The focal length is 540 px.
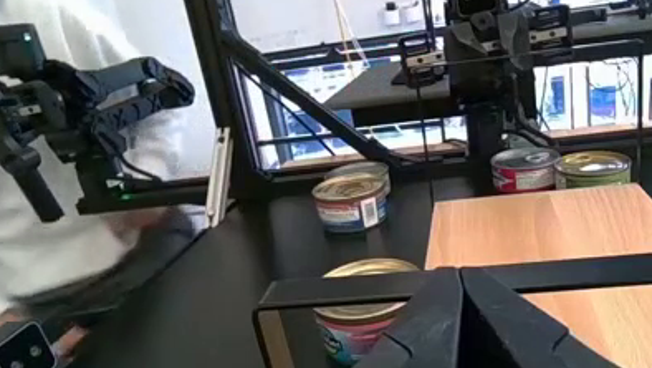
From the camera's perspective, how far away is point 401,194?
69.1cm

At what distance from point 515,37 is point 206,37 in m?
0.422

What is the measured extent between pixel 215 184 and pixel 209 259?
6.12 inches

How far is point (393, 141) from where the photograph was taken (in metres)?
0.788

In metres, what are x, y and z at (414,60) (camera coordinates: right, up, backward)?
(0.098, 0.135, -0.582)

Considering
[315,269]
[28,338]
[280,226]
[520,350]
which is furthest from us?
[280,226]

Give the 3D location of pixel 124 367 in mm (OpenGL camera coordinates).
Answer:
(-152, -142, -439)

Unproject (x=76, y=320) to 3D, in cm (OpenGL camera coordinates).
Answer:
(-23.1, -12.9, -54.4)

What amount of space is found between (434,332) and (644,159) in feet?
2.288

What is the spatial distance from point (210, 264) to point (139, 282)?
0.247 ft

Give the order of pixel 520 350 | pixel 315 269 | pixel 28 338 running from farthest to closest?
pixel 315 269 > pixel 28 338 > pixel 520 350

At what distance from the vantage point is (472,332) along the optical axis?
8.4 centimetres

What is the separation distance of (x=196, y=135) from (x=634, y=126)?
0.622 m

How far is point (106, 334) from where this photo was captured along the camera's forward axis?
1.658ft

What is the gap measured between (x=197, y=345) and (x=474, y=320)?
39.4cm

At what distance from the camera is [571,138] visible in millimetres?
713

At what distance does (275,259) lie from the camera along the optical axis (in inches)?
22.78

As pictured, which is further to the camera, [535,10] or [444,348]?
[535,10]

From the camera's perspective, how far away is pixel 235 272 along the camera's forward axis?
56.8cm

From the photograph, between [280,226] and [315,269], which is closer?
[315,269]

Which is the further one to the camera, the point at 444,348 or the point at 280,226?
the point at 280,226

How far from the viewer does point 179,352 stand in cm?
44.0

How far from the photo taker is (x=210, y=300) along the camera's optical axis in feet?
1.690
